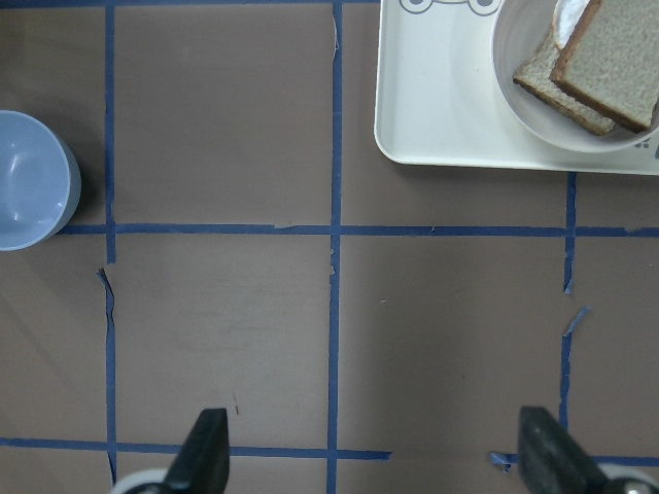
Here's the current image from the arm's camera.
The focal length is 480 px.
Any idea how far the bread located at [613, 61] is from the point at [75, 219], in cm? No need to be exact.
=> Close to 56 cm.
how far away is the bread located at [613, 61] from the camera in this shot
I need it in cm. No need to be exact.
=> Depth: 44 cm.
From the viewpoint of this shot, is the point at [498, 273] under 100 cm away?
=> Yes.
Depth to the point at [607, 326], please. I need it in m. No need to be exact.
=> Somewhere near 0.48 m.
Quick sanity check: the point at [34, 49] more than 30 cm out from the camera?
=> Yes.
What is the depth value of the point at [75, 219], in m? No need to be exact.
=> Estimated at 0.51 m.
